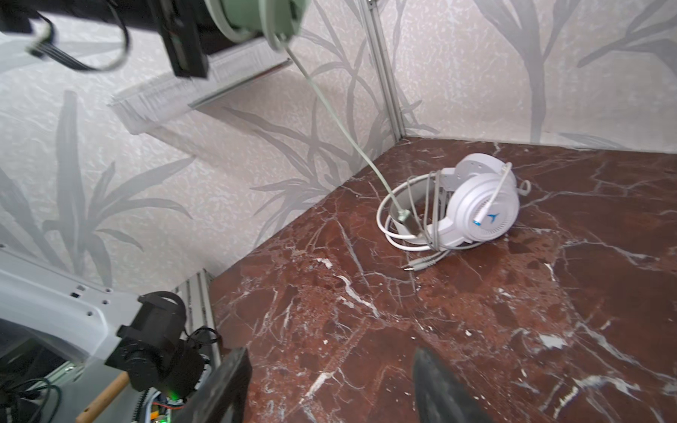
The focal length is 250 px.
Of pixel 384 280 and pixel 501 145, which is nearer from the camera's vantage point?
pixel 384 280

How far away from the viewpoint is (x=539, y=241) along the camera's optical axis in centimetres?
37.2

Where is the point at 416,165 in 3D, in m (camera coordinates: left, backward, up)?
(-0.198, -0.666, 0.110)

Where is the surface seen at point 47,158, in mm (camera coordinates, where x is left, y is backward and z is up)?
(565, -469, 98)

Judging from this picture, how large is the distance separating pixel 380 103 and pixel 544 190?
1.750 feet

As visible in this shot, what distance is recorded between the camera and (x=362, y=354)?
13.38 inches

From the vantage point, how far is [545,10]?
461 millimetres

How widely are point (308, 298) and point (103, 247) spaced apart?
492 mm

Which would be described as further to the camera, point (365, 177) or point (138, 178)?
point (365, 177)

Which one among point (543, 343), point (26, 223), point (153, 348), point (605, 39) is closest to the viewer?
point (543, 343)

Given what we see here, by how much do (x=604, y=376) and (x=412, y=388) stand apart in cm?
17.4

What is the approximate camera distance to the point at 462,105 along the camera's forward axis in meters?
0.671

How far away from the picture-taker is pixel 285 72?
2.163ft

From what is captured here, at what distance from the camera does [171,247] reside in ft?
2.040

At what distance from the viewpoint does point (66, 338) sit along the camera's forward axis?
0.290 meters

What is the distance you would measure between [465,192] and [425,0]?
49.8cm

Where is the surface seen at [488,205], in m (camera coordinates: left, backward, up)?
(-0.188, -0.328, 0.007)

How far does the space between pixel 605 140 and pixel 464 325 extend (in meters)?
0.450

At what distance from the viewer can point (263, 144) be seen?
26.67 inches

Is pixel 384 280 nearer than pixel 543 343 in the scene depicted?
No

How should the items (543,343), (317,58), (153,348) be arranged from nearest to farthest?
(543,343)
(153,348)
(317,58)

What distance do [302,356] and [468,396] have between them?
346mm

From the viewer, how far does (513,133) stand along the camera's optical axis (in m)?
0.610
